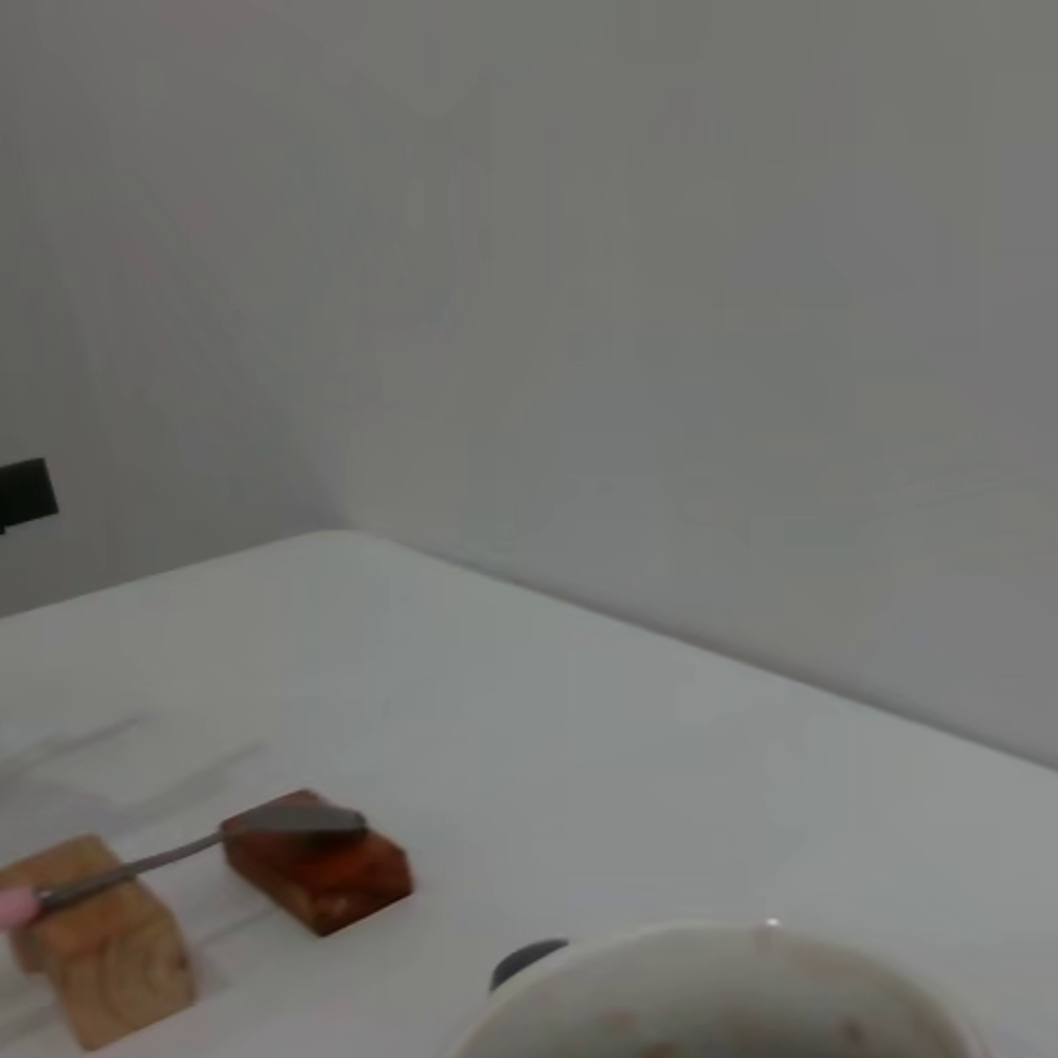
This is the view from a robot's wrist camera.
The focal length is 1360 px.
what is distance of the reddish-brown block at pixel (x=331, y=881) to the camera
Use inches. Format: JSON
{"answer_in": 18.0}
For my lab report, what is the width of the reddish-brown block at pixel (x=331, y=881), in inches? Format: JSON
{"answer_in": 1.3}
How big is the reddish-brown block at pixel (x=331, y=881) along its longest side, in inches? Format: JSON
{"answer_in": 2.2}
